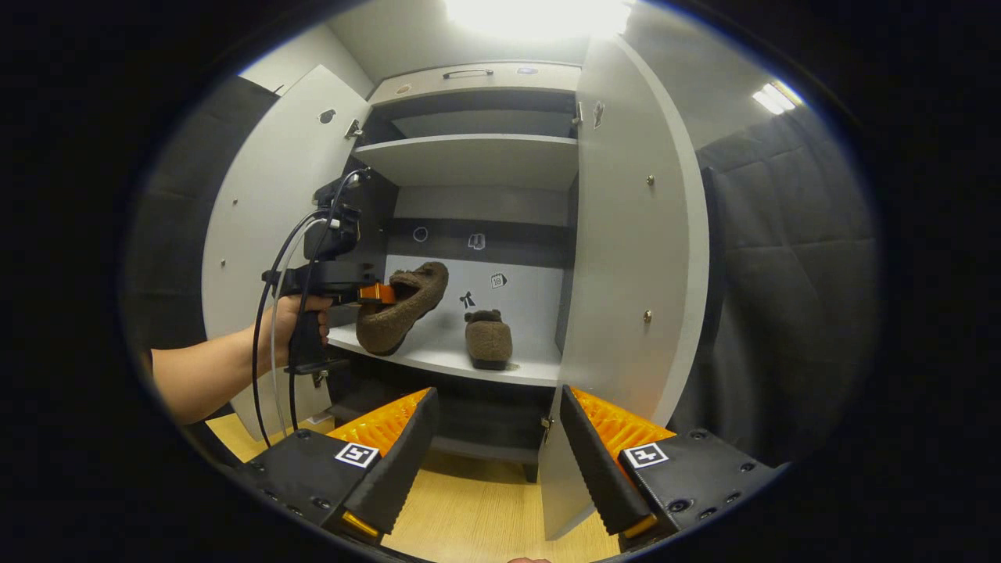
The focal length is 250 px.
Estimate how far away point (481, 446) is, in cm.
37.9
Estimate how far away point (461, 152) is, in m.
0.438
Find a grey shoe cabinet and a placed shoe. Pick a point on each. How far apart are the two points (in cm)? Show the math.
Grey shoe cabinet: pixel (469, 161), depth ≈ 48.3 cm
Placed shoe: pixel (488, 339), depth ≈ 38.3 cm
Offset in the image plane ≈ 41.2 cm
Depth offset = 48.3 - 38.3 = 10.0 cm
Distance = √(offset in the image plane² + depth offset²) = √(41.2² + 10.0²) = 42.4 cm
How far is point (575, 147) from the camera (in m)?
0.377
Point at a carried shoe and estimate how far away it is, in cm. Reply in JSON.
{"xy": [399, 309], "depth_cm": 35.4}
